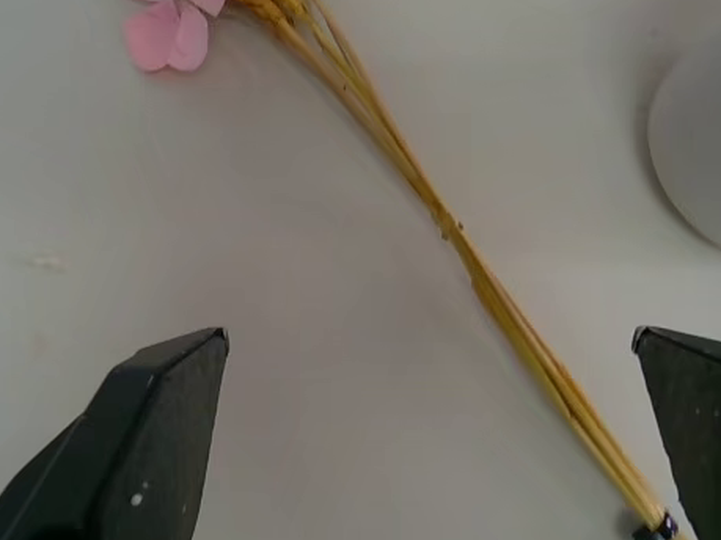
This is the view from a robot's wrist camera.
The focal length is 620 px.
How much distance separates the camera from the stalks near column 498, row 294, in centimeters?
Approximately 18.8 centimeters.
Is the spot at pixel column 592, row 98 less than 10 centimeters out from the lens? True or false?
False.
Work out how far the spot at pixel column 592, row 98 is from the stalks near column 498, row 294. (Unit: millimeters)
Approximately 88 millimeters.
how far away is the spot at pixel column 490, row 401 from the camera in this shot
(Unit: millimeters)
Approximately 184 millimeters.
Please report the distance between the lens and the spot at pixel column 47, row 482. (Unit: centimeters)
Approximately 6.0 centimeters.
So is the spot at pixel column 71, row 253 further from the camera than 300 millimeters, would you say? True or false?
False.
